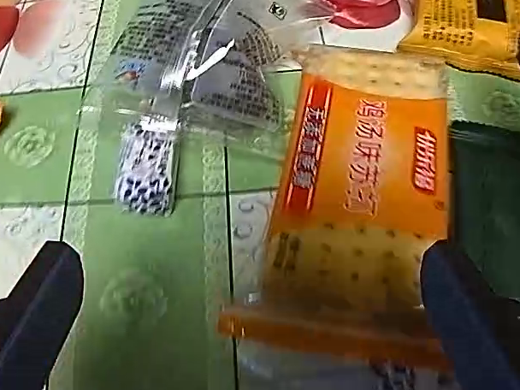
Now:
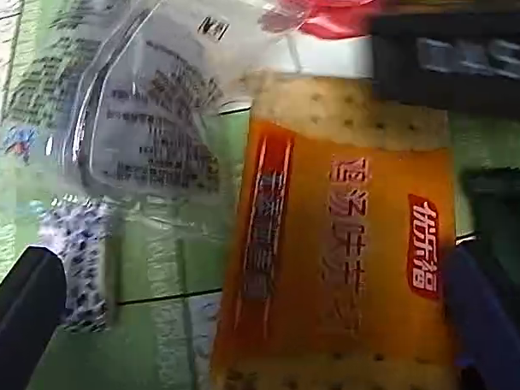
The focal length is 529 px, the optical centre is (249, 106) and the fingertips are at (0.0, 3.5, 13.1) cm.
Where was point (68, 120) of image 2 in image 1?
[177, 58]
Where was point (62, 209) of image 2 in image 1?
[150, 123]
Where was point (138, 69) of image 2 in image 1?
[233, 29]
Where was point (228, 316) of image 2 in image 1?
[282, 198]
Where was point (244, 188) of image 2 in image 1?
[296, 117]
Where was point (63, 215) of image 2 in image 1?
[147, 127]
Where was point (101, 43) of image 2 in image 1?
[202, 7]
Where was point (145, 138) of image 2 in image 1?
[235, 78]
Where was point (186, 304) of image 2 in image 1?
[227, 200]
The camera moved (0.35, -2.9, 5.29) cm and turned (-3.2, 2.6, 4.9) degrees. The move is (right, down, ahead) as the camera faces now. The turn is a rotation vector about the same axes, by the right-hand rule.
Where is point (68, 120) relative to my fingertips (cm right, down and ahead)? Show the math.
In image 1: (177, 58)
Lens distortion: small
With the camera's turn undone = (177, 58) rotated by (3.2, -2.6, -4.9) degrees = (147, 35)
Parallax in y = 35 - 120 = -85 px
Pixels from centre = 35 - 106 = -71 px
Depth = (focal length × move down - pixels from centre × move ahead) / parallax = (529 × (-2.9) - (-71) × 5.29) / (-85) = (-1534.1 - (-375.59)) / (-85) = -1158.51 / (-85) = 13.6 cm
Right of the camera ≈ -4.8 cm
Down from the camera ≈ 0.4 cm
From the fingertips = (right, down, depth) - fingertips = (-4.8, 0.4, 13.6) - (0.0, 3.5, 13.1) = (-4.8, -3.1, 0.5) cm
Would the fingertips close on that exact spot? no
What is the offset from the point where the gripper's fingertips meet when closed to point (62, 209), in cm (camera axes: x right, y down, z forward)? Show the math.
In image 1: (150, 123)
Lens distortion: large, but it mostly cancels out here
With the camera's turn undone = (150, 123) rotated by (3.2, -2.6, -4.9) degrees = (126, 103)
Parallax in y = 103 - 209 = -106 px
Pixels from centre = 103 - 106 = -3 px
Depth = (focal length × move down - pixels from centre × move ahead) / parallax = (529 × (-2.9) - (-3) × 5.29) / (-106) = (-1534.1 - (-15.87)) / (-106) = -1518.23 / (-106) = 14.3 cm
Right of the camera ≈ -5.3 cm
Down from the camera ≈ 2.9 cm
From the fingertips = (right, down, depth) - fingertips = (-5.3, 2.9, 14.3) - (0.0, 3.5, 13.1) = (-5.3, -0.6, 1.2) cm
Would the fingertips close on that exact spot? no
